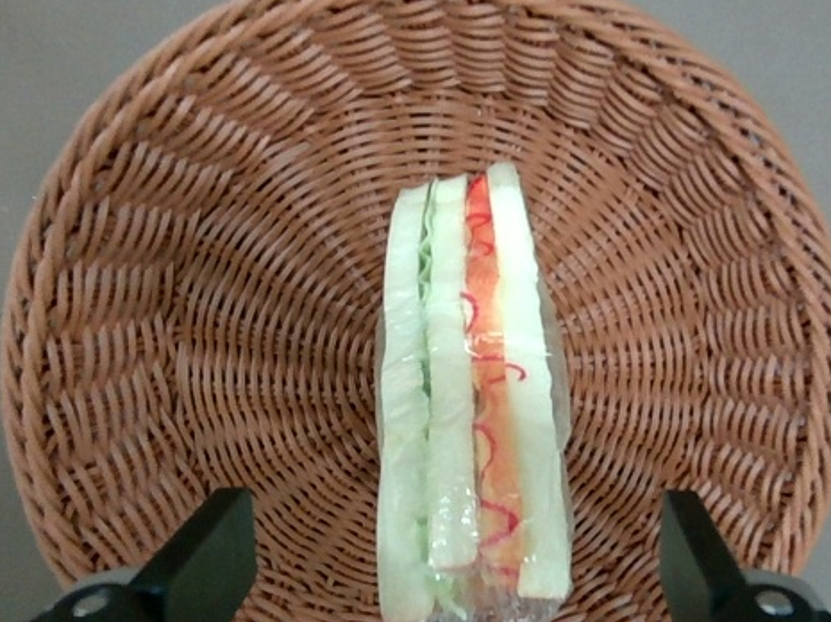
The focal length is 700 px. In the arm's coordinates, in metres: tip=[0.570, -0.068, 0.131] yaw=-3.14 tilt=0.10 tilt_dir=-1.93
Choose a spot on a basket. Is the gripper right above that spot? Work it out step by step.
Basket: at (193, 304)
Where the gripper would land: (464, 480)
Gap right in the image: about -0.110 m
Gap up in the image: about 0.035 m
Image right, in the arm's axes = (cos(yaw), sin(yaw)) = (cos(-3.14), sin(-3.14)) = (-1.000, -0.002)
Image up, in the arm's axes = (-sin(yaw), cos(yaw)) = (0.002, -1.000)
Move = gap right * image right + gap up * image up = -0.110 * (-1.000, -0.002) + 0.035 * (0.002, -1.000) = (0.110, -0.035) m
Goal = tip + move = (0.570, -0.068) + (0.110, -0.035) = (0.680, -0.103) m
Length of the move = sqrt(0.110^2 + (-0.035)^2) = 0.115 m
Lined up (within 0.02 m)? 0.115 >= 0.02, so no
